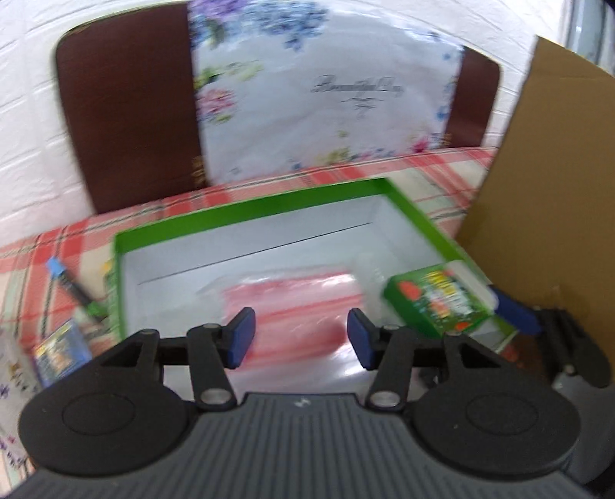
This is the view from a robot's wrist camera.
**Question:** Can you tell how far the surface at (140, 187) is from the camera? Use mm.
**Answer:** Around 327 mm.

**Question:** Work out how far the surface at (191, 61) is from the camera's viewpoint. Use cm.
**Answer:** Around 25.0 cm.

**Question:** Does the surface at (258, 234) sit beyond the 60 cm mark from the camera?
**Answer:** No.

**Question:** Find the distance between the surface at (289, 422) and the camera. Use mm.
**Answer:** Around 53 mm.

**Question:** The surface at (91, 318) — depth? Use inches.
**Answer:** Around 8.2 in.

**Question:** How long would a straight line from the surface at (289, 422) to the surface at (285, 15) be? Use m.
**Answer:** Around 0.373 m.

